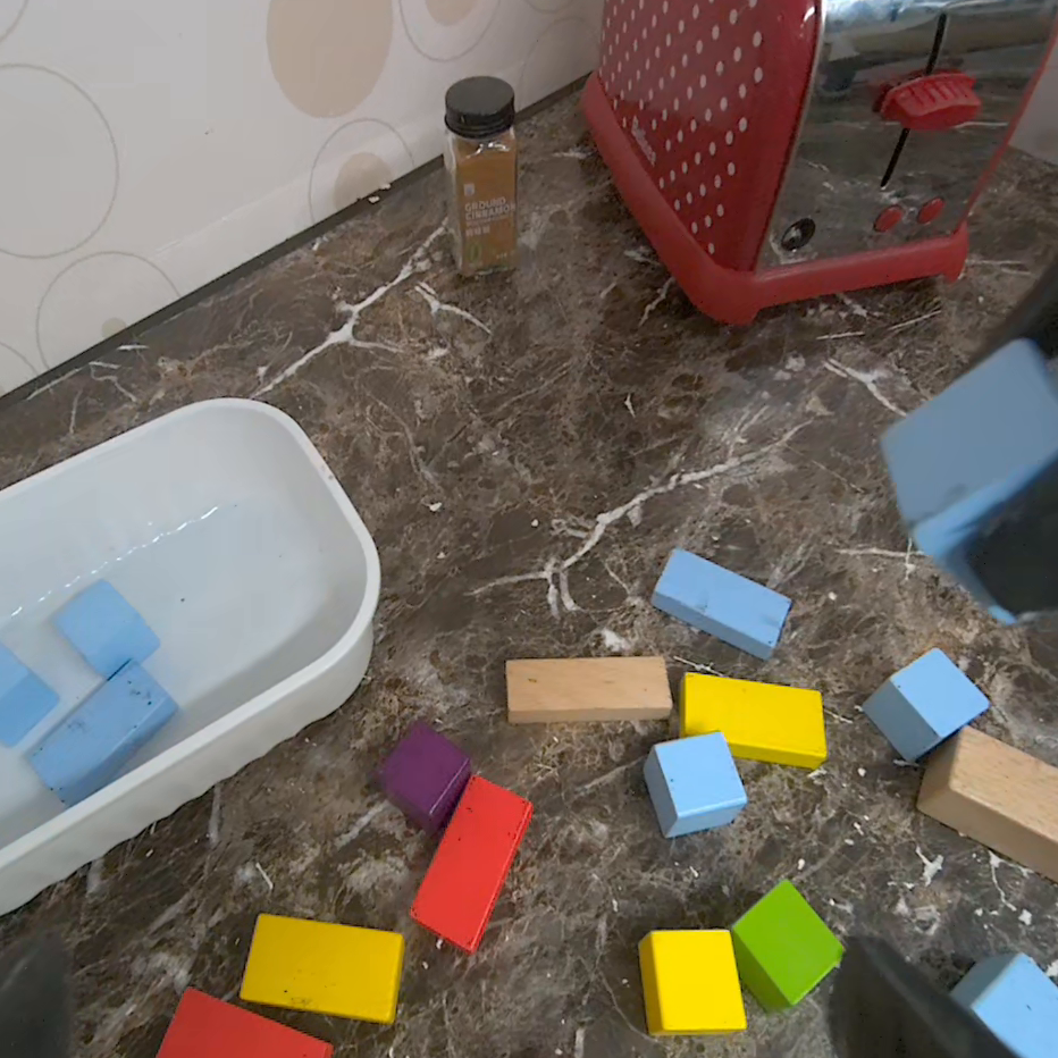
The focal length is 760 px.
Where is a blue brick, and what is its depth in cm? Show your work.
Location: (722, 603)
Edge pixels: (661, 574), (781, 632)
Span in pixels = √((781 − 661)² + (632 − 574)²) = 133 px
True span ≈ 6.1 cm
Depth = focal length × true span ÷ span in pixels = 760 × 6.1 ÷ 133 = 34.9 cm
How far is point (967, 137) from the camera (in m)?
0.419
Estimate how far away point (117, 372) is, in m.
0.499
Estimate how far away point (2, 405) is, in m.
0.496
